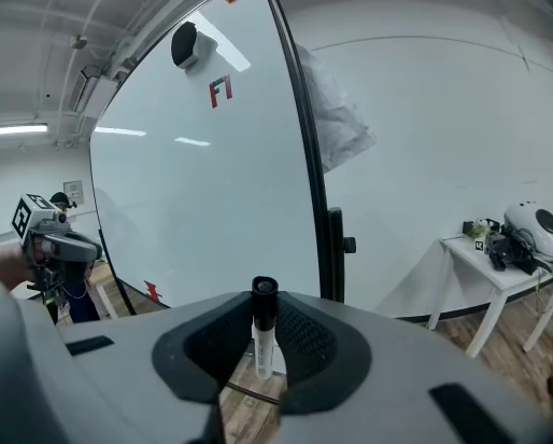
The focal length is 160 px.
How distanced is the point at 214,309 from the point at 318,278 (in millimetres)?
230

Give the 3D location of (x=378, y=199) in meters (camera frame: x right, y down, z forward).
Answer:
(0.271, -0.056, 0.398)

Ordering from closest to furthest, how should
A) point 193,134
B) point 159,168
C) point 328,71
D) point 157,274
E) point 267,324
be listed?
point 267,324 → point 328,71 → point 193,134 → point 159,168 → point 157,274

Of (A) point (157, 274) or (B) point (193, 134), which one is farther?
(A) point (157, 274)

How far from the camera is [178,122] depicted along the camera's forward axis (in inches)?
11.39

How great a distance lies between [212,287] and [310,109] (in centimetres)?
42.2

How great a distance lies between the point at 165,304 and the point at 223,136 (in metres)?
0.624

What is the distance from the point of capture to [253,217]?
0.938ft

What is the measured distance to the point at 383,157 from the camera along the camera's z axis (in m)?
0.338

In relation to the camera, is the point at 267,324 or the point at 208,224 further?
the point at 208,224

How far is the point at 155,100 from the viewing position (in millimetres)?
298

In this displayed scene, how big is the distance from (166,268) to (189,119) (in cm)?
43.1

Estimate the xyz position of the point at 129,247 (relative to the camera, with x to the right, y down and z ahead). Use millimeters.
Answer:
(-600, 111, 516)

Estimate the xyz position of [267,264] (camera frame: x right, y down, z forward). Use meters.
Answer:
(-0.017, 0.080, 0.301)

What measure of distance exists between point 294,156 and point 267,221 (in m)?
0.115

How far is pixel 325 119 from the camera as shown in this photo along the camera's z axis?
227 mm

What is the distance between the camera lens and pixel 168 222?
1.225ft

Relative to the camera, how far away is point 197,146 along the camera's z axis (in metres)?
0.288

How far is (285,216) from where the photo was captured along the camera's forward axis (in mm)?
266

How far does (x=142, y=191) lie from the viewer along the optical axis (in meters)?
0.391

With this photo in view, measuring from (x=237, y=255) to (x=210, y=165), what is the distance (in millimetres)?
189

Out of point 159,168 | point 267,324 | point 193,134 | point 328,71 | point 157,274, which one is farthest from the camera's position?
point 157,274

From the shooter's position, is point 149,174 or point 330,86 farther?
point 149,174
